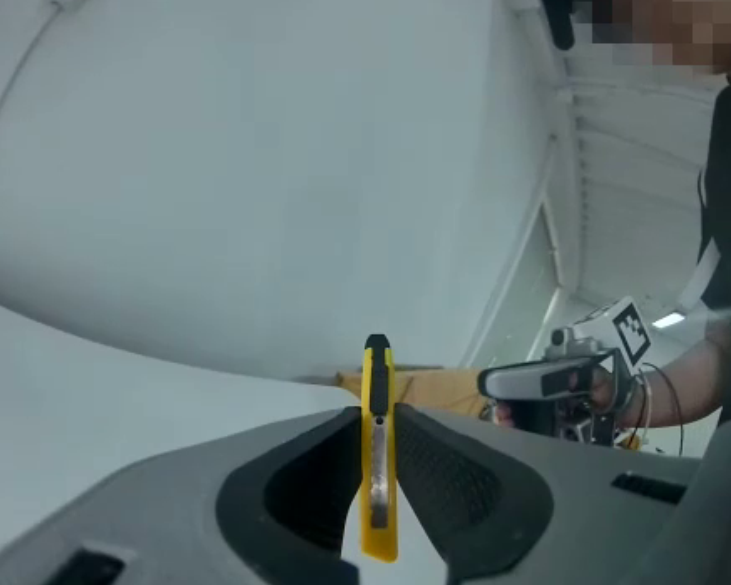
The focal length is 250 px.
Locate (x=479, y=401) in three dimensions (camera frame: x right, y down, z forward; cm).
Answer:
(99.2, 96.9, 201.9)

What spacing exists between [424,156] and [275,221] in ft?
1.651

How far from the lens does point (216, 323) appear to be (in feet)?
1.588

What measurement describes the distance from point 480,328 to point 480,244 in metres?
0.637

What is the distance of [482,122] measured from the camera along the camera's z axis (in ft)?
2.731

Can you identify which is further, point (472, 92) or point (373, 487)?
point (472, 92)

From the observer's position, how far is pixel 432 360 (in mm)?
1262

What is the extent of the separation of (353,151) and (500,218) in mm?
1031

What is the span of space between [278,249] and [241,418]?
337mm

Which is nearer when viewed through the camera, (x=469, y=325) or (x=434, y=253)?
(x=434, y=253)

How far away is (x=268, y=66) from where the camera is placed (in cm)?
35.6

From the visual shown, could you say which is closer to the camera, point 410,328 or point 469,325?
point 410,328

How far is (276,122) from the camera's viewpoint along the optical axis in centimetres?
41.5

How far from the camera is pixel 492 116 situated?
86.1 cm

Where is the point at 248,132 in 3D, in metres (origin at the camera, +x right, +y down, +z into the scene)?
(-0.217, -0.293, 0.392)

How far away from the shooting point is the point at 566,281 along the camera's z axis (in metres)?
4.088

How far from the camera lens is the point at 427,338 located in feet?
3.732

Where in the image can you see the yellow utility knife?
(377, 445)
